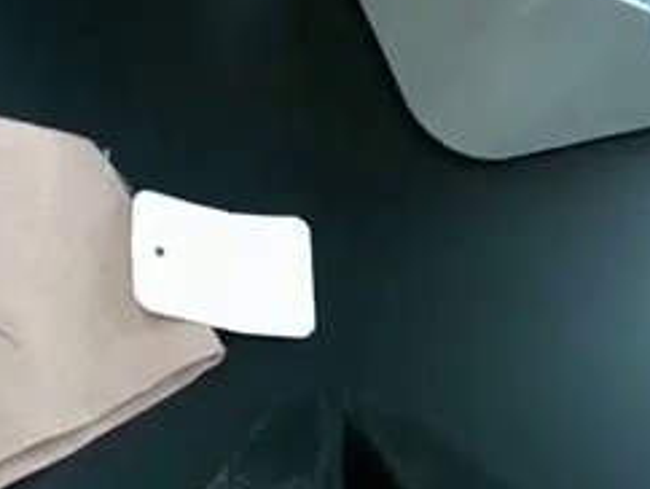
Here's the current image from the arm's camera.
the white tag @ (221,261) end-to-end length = 48 millimeters.
